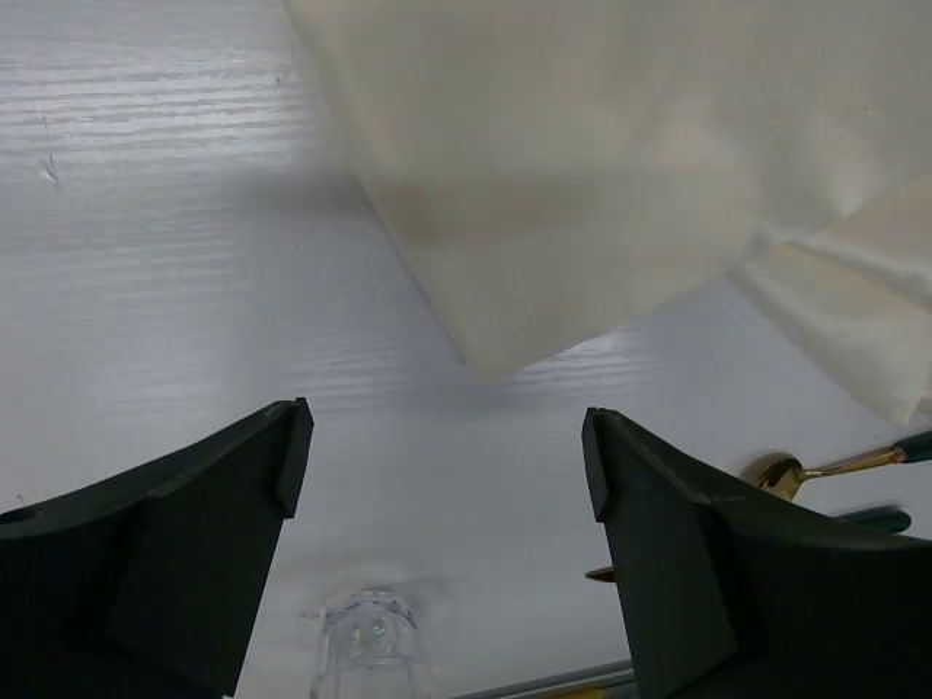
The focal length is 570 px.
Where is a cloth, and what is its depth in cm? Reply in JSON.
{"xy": [568, 160], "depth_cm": 20.7}
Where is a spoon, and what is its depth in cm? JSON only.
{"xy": [784, 476], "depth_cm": 29.5}
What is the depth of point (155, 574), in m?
0.084
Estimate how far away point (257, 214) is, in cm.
19.4
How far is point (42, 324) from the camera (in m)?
0.194
